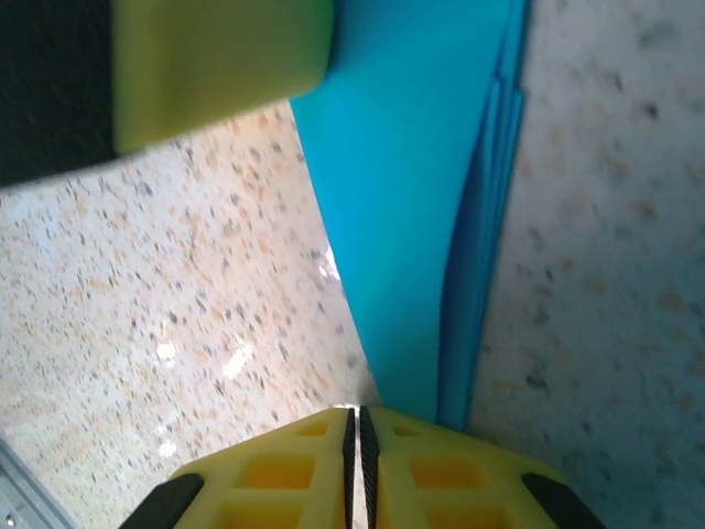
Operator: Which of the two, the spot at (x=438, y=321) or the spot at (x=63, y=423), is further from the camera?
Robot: the spot at (x=63, y=423)
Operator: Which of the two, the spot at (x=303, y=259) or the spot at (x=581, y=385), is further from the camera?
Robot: the spot at (x=303, y=259)
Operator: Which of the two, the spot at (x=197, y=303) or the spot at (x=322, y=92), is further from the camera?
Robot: the spot at (x=197, y=303)
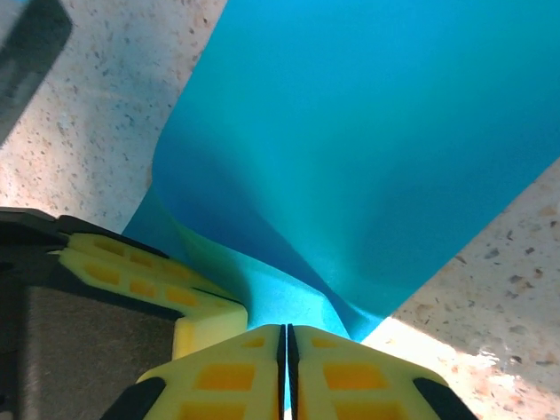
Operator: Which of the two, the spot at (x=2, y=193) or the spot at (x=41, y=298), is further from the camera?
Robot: the spot at (x=2, y=193)
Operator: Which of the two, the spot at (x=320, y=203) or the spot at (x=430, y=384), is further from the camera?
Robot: the spot at (x=320, y=203)
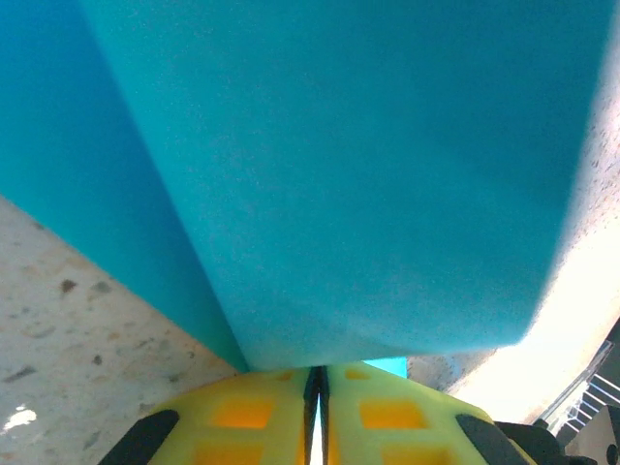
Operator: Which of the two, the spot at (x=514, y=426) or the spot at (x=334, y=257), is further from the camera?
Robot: the spot at (x=514, y=426)
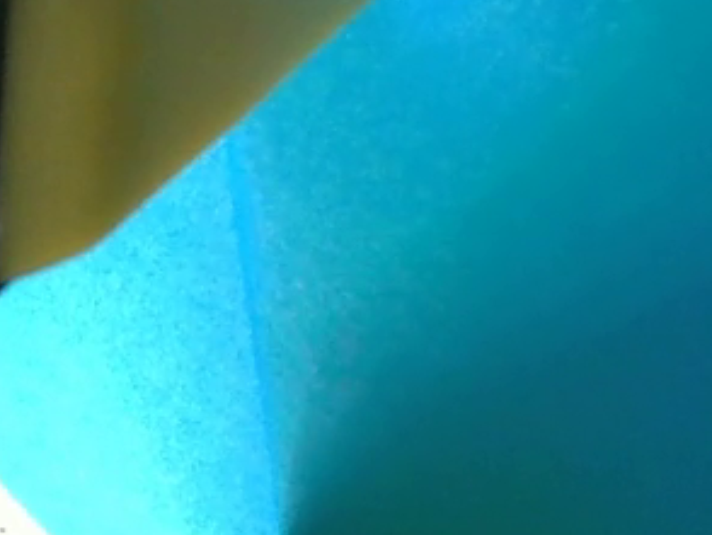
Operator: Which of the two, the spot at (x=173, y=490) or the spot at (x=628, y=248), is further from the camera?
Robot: the spot at (x=173, y=490)
